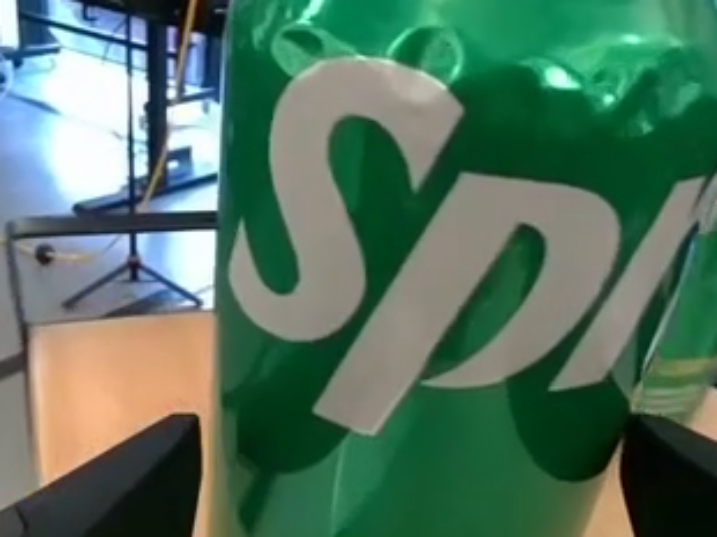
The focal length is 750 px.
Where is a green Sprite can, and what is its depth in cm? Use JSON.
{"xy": [486, 105], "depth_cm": 7.4}
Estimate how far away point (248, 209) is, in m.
0.092
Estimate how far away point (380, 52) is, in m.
0.076
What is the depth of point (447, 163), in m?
0.077
